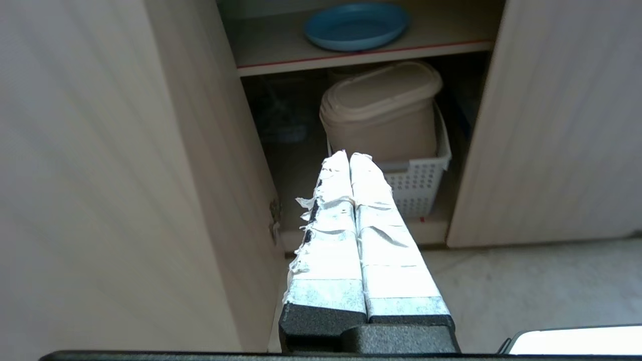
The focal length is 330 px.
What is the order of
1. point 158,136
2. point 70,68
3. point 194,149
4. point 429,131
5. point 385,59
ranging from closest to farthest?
1. point 70,68
2. point 158,136
3. point 194,149
4. point 385,59
5. point 429,131

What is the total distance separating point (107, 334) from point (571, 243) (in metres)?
0.955

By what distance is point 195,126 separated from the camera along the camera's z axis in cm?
41.8

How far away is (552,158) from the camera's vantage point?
1.927ft

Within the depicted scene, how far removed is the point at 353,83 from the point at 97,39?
49.5cm

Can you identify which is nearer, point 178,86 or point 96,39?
point 96,39

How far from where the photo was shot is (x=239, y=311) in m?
0.549

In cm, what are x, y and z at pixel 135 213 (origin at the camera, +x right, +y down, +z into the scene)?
(-18.2, 2.9, 31.7)

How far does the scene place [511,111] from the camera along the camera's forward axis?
1.693ft

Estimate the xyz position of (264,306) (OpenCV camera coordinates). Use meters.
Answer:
(-0.118, 0.251, 0.669)

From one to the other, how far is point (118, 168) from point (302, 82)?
1007 mm

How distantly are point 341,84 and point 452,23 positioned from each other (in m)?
0.238

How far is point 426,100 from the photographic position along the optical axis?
647 mm

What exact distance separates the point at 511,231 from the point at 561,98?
0.347 metres

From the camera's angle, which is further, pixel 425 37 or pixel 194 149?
pixel 425 37

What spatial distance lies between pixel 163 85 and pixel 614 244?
39.68 inches

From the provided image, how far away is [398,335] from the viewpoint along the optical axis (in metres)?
0.065

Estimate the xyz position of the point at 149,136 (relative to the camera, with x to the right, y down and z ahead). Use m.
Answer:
(-0.178, -0.049, 0.334)

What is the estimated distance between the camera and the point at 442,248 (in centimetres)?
83.8

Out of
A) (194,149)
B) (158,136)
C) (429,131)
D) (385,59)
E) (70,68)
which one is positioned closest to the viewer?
(70,68)

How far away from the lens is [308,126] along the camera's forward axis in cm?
112.6

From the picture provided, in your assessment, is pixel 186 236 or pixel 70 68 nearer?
pixel 70 68

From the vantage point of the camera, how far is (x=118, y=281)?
0.299 meters
